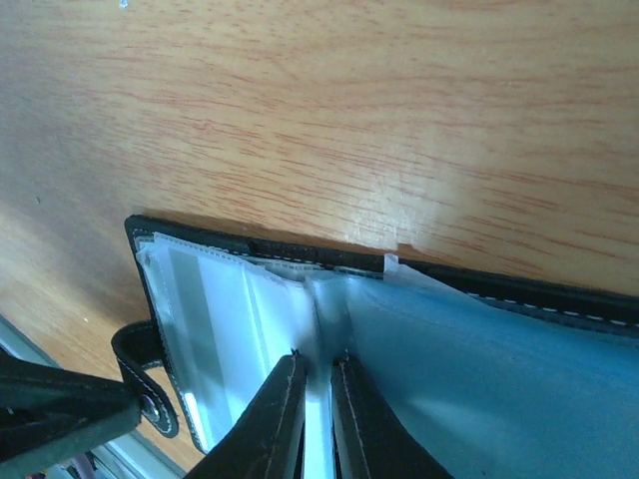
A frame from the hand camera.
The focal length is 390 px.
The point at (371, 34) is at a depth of seven centimetres.
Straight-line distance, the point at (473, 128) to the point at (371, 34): two centimetres.
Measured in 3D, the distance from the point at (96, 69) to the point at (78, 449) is twelve centimetres.
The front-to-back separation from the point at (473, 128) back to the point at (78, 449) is seven centimetres.
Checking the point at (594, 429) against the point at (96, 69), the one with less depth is the point at (594, 429).
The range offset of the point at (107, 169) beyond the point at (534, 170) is seven centimetres.
